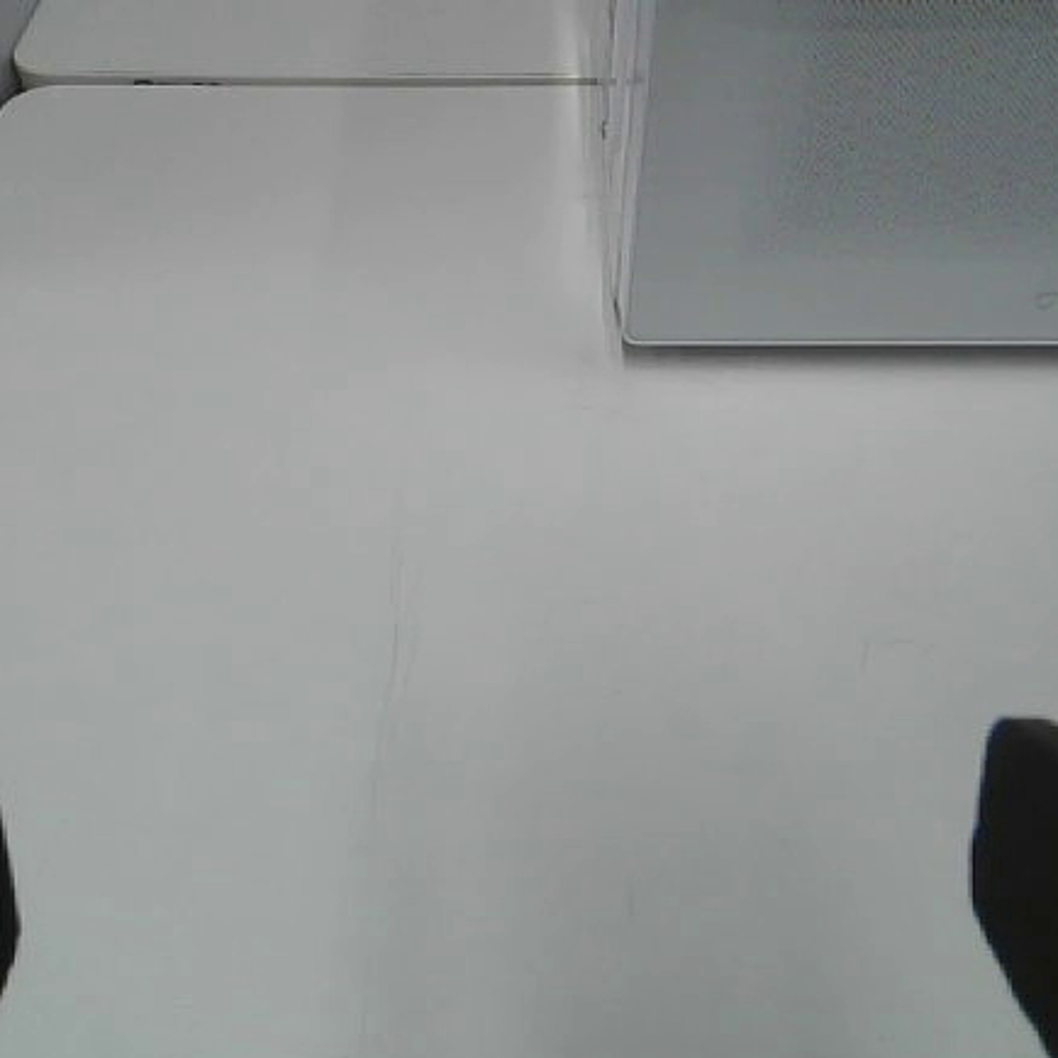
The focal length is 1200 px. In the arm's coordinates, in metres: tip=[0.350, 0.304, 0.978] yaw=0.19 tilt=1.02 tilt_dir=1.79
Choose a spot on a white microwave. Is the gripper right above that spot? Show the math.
White microwave: pixel (842, 171)
Spot straight below the gripper: below the picture
Offset right in the picture ≈ 0.126 m
Offset up in the picture ≈ 0.342 m
Picture right, in the arm's axes = (cos(yaw), sin(yaw)) = (cos(0.19), sin(0.19)) = (0.982, 0.189)
Picture up, in the arm's axes = (-sin(yaw), cos(yaw)) = (-0.189, 0.982)
Move = offset right × picture right + offset up × picture up = 0.126 × (0.982, 0.189) + 0.342 × (-0.189, 0.982) = (0.059, 0.360) m
New position = tip + move = (0.350, 0.304) + (0.059, 0.360) = (0.409, 0.664) m
Distance to move = √(0.059² + 0.360²) = 0.365 m
Lined up (within 0.02 m)? 0.365 ≥ 0.02, so no
